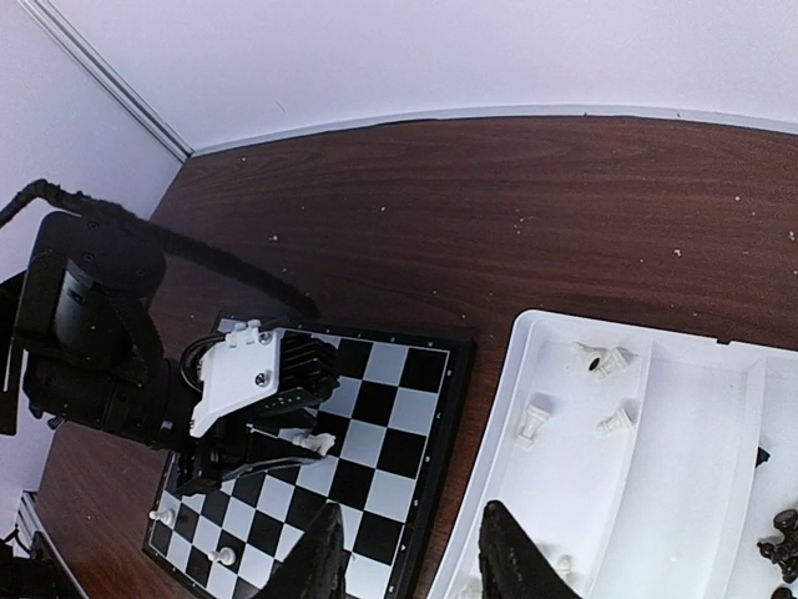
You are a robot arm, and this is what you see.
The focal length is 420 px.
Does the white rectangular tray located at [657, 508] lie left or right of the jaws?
right

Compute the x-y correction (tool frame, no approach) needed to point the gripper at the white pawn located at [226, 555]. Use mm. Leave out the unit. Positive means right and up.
-150, -223

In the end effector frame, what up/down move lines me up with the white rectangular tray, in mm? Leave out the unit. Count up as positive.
-120

